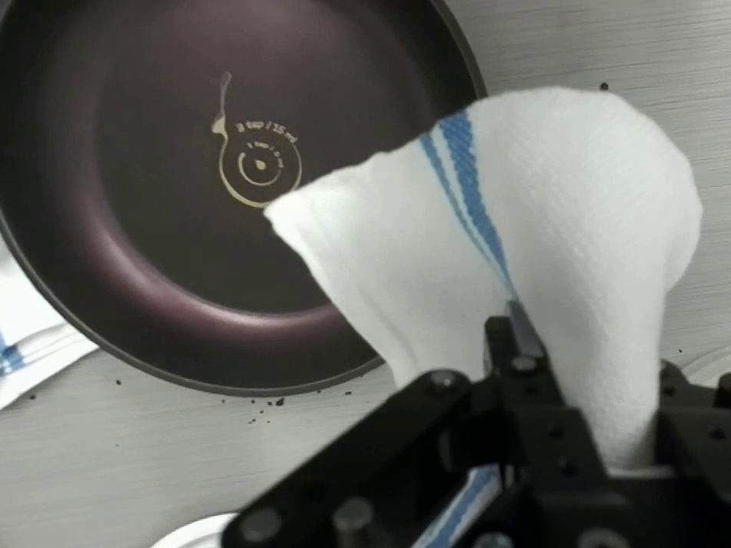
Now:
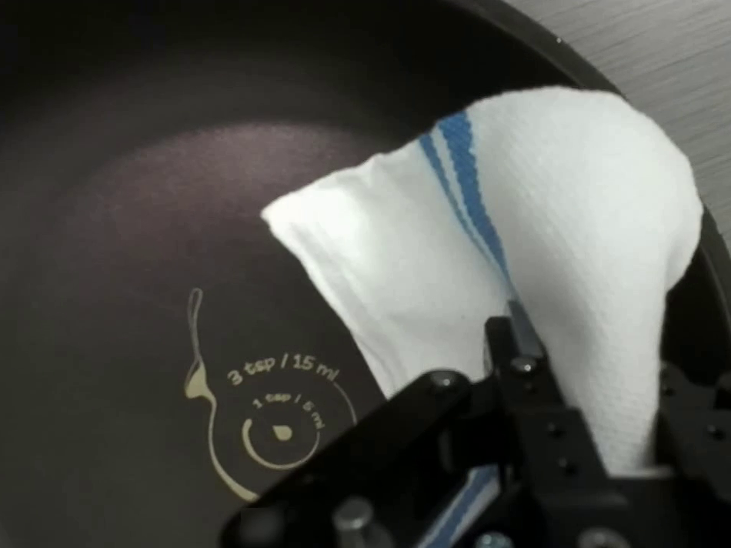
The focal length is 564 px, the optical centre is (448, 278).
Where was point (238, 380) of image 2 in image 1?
[241, 129]
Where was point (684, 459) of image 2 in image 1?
on the gripper
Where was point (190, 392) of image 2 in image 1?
[214, 129]
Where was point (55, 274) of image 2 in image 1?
[151, 42]
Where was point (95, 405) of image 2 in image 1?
[160, 123]
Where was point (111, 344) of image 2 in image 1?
[175, 91]
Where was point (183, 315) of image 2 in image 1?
[218, 84]
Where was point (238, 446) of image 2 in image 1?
[235, 167]
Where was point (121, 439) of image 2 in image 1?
[171, 147]
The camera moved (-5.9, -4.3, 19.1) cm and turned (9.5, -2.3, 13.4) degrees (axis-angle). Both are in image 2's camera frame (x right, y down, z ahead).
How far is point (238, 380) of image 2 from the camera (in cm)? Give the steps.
Match in image 1: (241, 129)
Lens distortion: small
Corrected for the turn = (241, 129) rotated by (-9.5, 2.3, -13.4) degrees = (253, 273)
Shift in y = 273 - 380 = -107 px
Pixels from centre = 273 - 278 = -5 px
Depth = (focal length · move down - pixels from centre · move ahead) / shift = (564 · (-4.3) - (-5) · 19.1) / (-107) = (-2425.2 - (-95.5)) / (-107) = -2329.7 / (-107) = 21.8 cm
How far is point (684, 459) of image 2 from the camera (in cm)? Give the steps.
Match in image 1: it moves with the camera, so can't triangulate
Depth by eye ≈ 9.6 cm
